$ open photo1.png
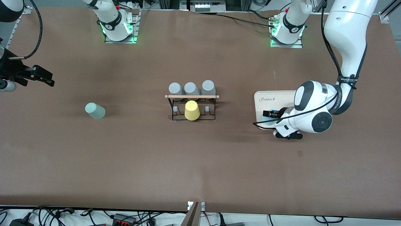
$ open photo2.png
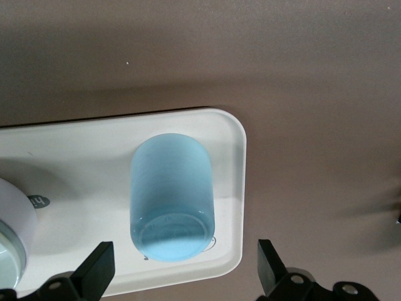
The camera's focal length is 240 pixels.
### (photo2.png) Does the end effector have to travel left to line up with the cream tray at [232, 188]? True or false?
False.

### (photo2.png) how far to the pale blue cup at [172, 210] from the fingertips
3.7 cm.

